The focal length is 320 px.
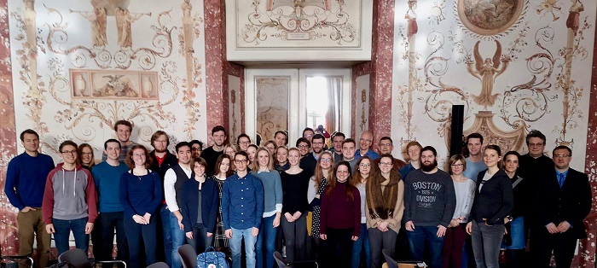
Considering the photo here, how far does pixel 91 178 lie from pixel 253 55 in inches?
106

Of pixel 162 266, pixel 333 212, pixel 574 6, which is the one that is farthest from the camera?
pixel 574 6

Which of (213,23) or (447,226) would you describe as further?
(213,23)

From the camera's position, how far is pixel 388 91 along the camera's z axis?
471 centimetres

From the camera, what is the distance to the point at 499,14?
4484mm

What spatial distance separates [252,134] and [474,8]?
156 inches

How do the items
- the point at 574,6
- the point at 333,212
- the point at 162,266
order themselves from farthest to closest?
1. the point at 574,6
2. the point at 333,212
3. the point at 162,266

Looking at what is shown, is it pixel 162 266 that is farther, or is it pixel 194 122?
pixel 194 122

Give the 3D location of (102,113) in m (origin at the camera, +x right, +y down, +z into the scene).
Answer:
(-2.85, -0.30, 4.63)

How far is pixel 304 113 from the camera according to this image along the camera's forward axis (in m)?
5.68

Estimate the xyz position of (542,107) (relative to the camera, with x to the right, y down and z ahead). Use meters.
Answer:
(3.49, -0.37, 4.54)

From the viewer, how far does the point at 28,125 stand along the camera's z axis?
453 cm

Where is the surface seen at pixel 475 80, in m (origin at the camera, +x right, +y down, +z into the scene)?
(2.56, -0.77, 4.59)

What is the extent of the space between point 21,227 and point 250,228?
2.98 meters

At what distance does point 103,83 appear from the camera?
4.60m

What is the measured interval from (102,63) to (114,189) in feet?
6.55

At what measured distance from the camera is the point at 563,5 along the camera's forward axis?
4.37 metres

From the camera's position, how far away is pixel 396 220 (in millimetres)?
3482

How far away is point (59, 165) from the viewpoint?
366 centimetres

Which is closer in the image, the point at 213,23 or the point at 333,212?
the point at 333,212

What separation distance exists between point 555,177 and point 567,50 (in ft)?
6.53

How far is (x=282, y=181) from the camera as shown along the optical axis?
3.66 meters

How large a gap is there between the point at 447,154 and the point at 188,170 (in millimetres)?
3671
